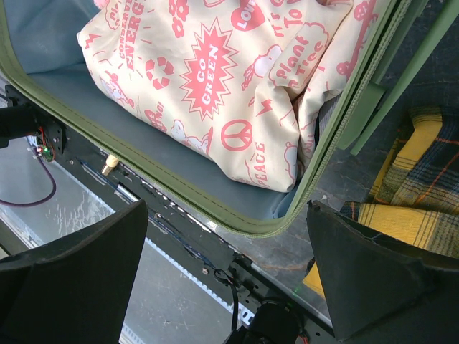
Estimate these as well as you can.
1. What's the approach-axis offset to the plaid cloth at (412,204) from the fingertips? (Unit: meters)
~0.048 m
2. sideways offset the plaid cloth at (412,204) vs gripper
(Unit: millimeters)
right 159 mm
